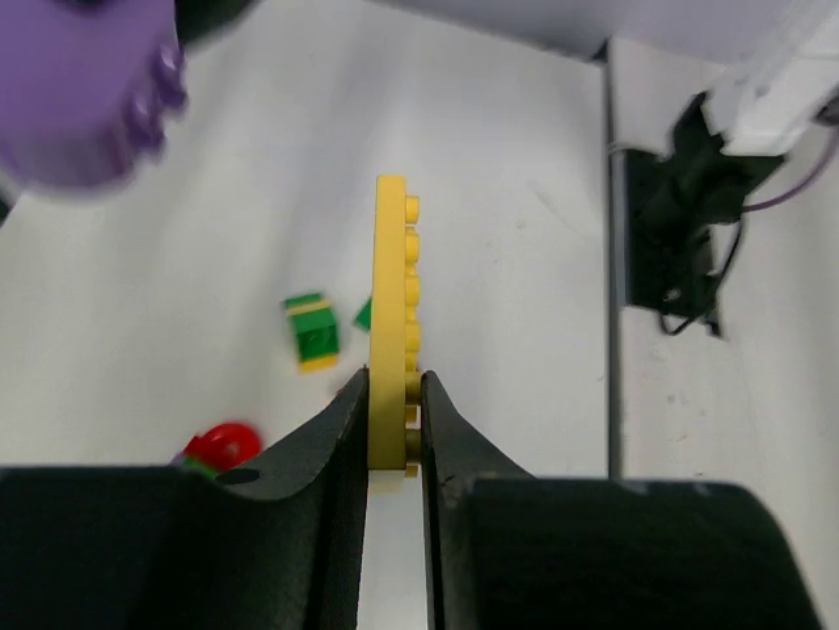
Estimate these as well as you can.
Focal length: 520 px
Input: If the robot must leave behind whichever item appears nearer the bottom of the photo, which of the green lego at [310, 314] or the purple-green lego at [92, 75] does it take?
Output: the purple-green lego
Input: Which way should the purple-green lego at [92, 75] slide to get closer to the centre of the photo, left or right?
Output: right
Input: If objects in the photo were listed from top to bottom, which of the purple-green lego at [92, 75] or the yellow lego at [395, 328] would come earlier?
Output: the purple-green lego
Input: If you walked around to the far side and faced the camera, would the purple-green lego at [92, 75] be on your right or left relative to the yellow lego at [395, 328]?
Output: right
